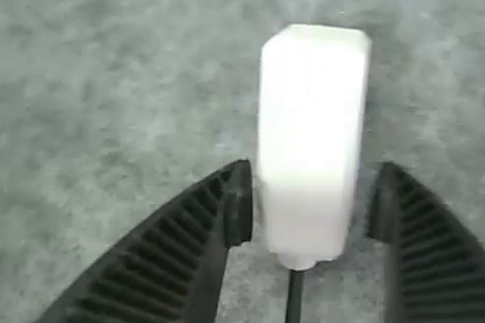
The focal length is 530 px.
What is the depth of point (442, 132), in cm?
14.4
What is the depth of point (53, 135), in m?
0.14
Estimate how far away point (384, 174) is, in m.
0.12
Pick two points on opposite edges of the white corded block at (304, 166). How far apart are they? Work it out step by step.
Actual span ≈ 5.9 cm
Opposite edges: (294, 269), (318, 26)
Span in the image = √((318 − 294)² + (269 − 26)²) = 244 px
